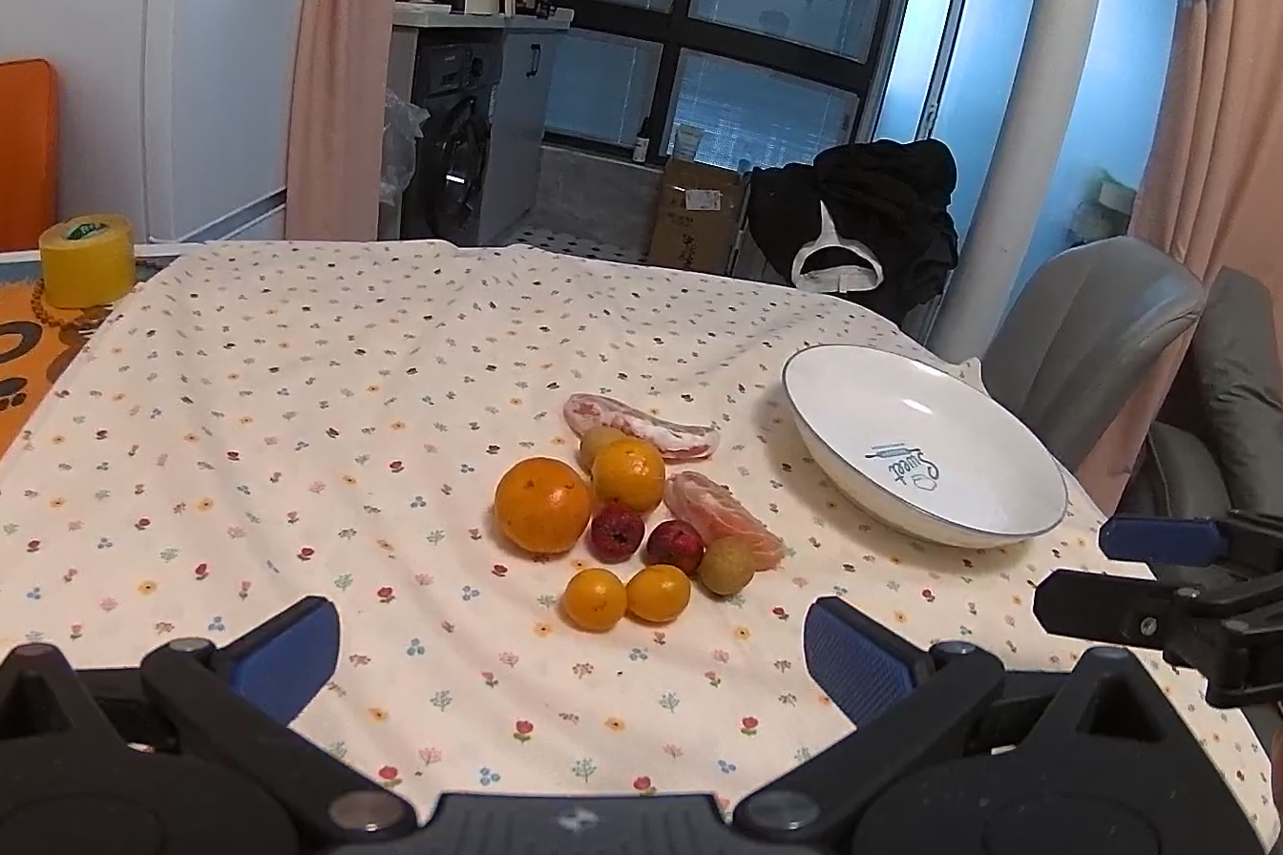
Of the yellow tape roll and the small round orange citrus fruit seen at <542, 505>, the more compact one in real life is the small round orange citrus fruit.
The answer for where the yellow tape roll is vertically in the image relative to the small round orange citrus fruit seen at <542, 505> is up.
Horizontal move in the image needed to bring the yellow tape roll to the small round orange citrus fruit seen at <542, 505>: right.
